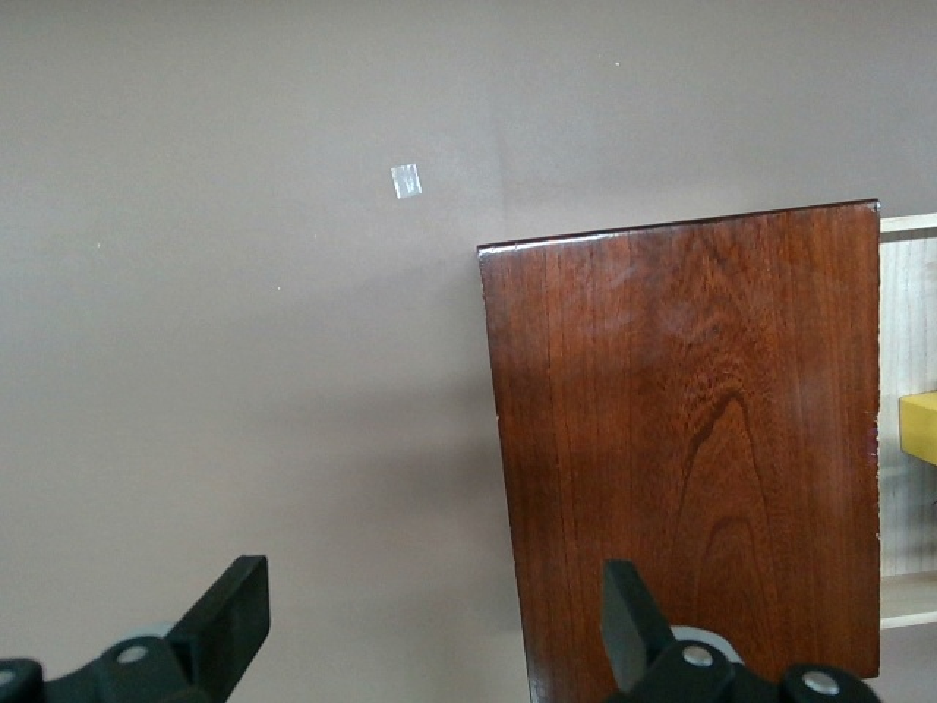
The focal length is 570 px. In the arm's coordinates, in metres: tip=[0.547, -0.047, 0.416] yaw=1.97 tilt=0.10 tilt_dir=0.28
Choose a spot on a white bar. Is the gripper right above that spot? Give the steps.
White bar: at (905, 223)
Going straight down, the gripper lands at: (467, 340)
Gap right in the picture ≈ 0.309 m
Gap up in the picture ≈ 0.105 m
Picture right, in the arm's axes = (cos(yaw), sin(yaw)) = (cos(1.97), sin(1.97)) = (-0.389, 0.921)
Picture up, in the arm's axes = (-sin(yaw), cos(yaw)) = (-0.921, -0.389)
Move = gap right × picture right + gap up × picture up = 0.309 × (-0.389, 0.921) + 0.105 × (-0.921, -0.389) = (-0.217, 0.244) m
New position = tip + move = (0.547, -0.047) + (-0.217, 0.244) = (0.330, 0.197) m
Distance to move = √((-0.217)² + 0.244²) = 0.327 m
Lined up (within 0.02 m)? 0.327 ≥ 0.02, so no
